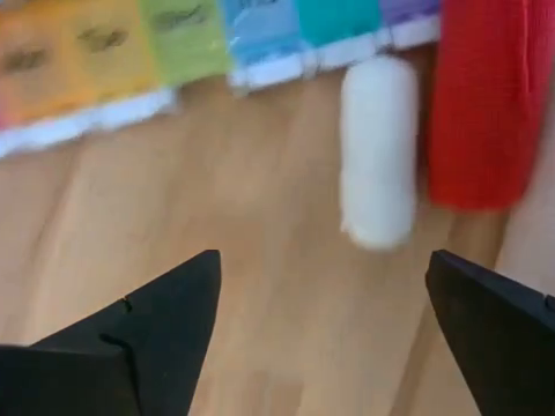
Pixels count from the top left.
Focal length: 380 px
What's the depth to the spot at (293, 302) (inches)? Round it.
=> 7
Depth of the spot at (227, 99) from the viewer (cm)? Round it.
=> 18
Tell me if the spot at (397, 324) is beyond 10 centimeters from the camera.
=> Yes.
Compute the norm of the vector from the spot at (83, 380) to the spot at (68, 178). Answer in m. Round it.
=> 0.16
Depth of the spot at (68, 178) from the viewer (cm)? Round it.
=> 19
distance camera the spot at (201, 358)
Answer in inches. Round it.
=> 4
